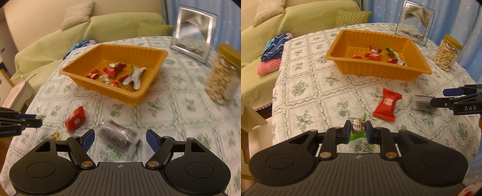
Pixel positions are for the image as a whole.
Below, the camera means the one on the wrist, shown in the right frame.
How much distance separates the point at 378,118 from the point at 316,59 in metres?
0.272

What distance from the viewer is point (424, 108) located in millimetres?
229

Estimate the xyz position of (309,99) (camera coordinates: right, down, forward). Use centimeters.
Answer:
(-11.5, 0.9, 24.4)

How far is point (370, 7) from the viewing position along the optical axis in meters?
1.047

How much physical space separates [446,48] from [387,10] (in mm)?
890

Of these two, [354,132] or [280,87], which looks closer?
[354,132]

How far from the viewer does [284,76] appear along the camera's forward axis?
284 millimetres

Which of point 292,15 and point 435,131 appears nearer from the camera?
point 435,131

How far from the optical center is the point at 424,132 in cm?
20.6

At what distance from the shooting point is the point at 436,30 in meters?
0.557

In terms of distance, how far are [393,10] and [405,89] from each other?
95.7 cm

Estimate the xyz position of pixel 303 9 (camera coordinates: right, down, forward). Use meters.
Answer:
(-0.618, -0.952, 0.860)

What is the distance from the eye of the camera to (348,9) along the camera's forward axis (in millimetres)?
1086

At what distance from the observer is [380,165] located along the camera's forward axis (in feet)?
0.168

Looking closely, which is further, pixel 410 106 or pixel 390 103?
pixel 410 106

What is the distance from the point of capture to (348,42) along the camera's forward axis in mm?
383

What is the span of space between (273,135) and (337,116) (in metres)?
0.157
